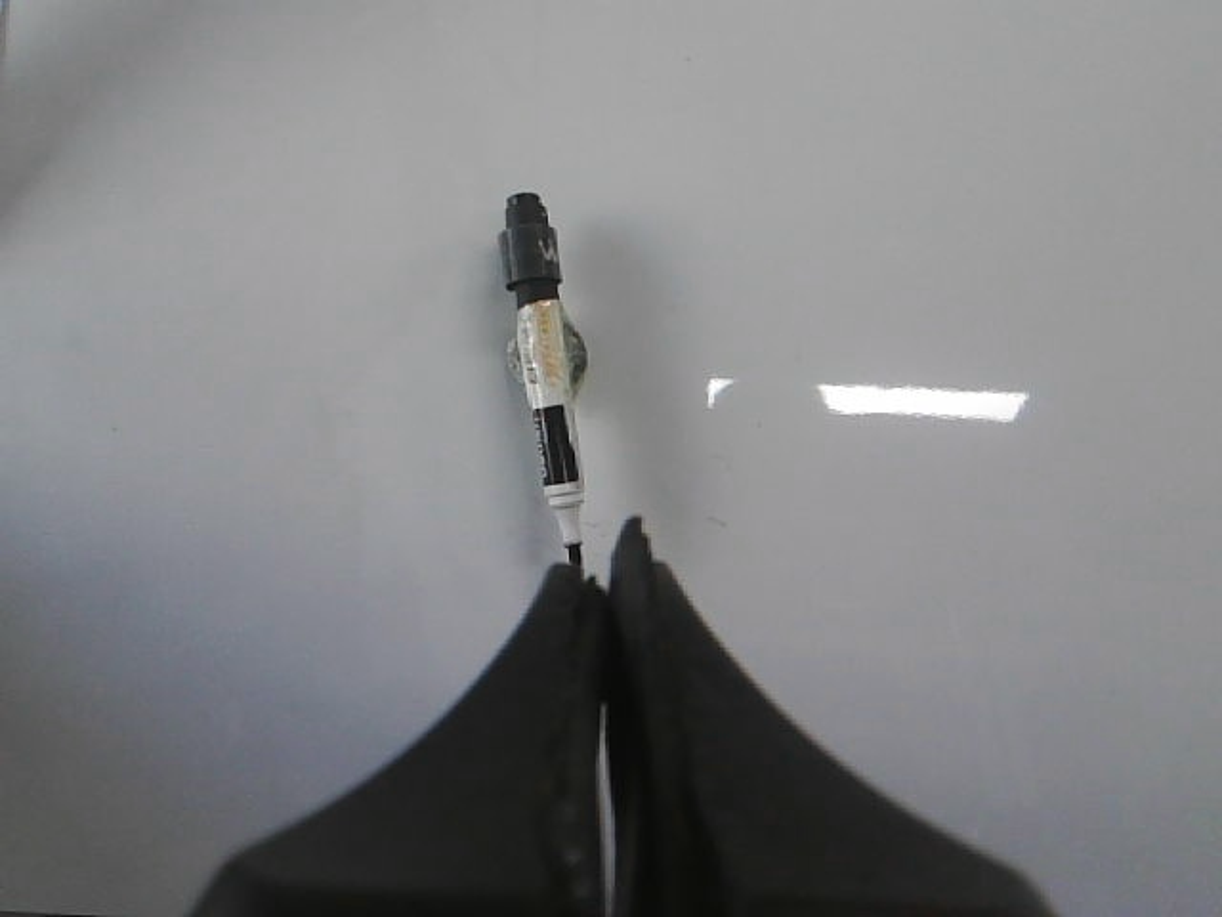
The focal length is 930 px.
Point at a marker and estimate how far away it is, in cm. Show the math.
Location: (545, 352)
Opposite edges: (524, 383), (572, 376)
Size in the image = sqrt((572 - 524)^2 + (383 - 376)^2) = 49 px
True size: about 1.8 cm
Distance = focal length * true size / size in the image = 930 * 1.8 / 49 = 34.2 cm
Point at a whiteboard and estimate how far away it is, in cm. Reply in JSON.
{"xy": [993, 213], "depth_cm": 36.4}
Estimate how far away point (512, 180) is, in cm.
37.1
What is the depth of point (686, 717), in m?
0.083
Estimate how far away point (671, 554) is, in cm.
35.8
